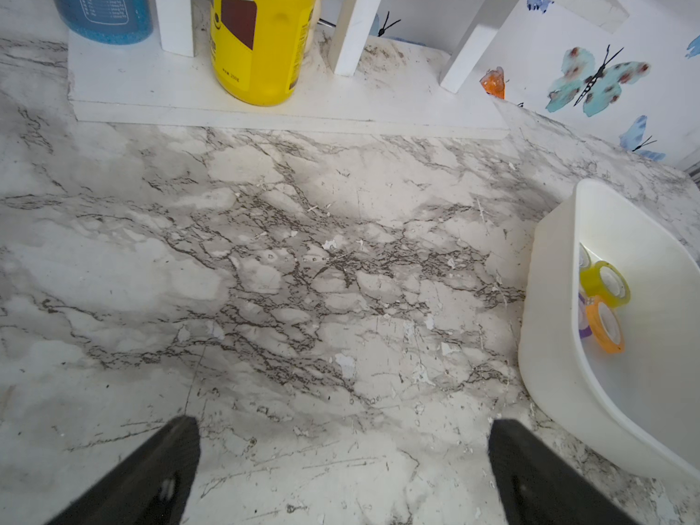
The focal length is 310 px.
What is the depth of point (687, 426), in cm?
24.8
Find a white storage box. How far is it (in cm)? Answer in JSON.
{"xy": [650, 402], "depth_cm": 27.7}
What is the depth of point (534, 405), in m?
0.251
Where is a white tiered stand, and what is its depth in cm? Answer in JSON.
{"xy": [374, 85], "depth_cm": 34.5}
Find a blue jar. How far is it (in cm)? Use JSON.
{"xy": [99, 0], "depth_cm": 21.8}
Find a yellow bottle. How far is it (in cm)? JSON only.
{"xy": [260, 9], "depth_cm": 20.4}
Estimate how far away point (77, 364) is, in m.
0.164
